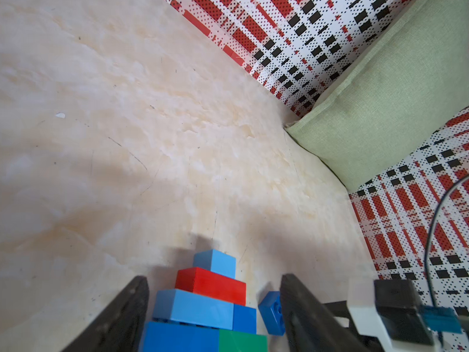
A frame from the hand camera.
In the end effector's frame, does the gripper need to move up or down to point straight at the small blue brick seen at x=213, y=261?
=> Down.
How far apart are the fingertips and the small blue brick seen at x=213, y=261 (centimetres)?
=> 9.9 cm.
